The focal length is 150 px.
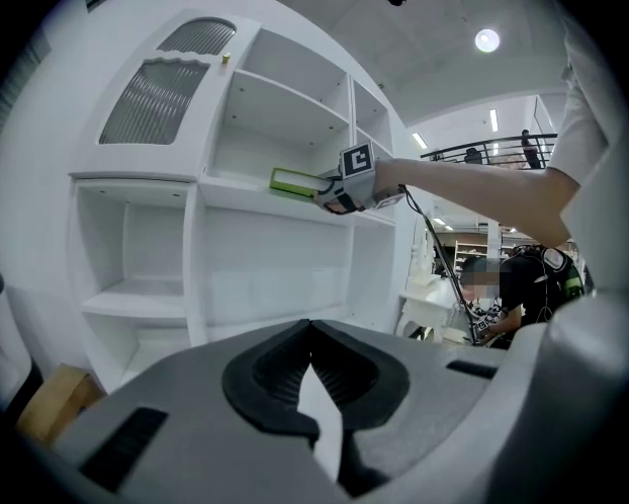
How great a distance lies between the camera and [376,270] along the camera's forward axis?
0.696 meters

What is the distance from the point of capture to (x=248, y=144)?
1.519 ft

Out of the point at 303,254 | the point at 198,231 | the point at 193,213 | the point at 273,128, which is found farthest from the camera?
the point at 303,254

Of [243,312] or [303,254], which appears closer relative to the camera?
[243,312]

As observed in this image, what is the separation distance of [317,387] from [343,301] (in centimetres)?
51.2

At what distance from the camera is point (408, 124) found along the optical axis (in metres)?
3.247

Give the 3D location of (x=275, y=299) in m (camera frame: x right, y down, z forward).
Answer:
(-0.159, 0.194, 0.602)

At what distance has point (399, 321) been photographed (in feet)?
4.389

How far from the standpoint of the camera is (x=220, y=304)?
483 mm

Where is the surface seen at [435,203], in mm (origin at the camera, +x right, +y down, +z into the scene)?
(3264, -1278, 3415)

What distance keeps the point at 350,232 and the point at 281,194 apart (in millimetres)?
546

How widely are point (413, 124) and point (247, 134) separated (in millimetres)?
5252

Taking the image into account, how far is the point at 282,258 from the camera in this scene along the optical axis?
0.607m

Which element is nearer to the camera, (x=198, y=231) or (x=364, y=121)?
(x=198, y=231)

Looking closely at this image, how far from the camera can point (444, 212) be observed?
12.642 feet

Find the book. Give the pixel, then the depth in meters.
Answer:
(291,181), 0.295 meters

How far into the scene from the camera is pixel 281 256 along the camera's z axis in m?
0.603

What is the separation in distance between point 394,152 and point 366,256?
52.3cm
